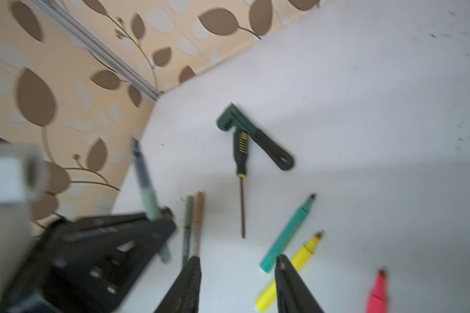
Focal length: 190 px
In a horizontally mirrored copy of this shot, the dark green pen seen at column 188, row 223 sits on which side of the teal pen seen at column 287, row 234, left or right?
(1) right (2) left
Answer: 1
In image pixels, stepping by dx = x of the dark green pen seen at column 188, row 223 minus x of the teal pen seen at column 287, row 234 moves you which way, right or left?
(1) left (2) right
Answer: 1
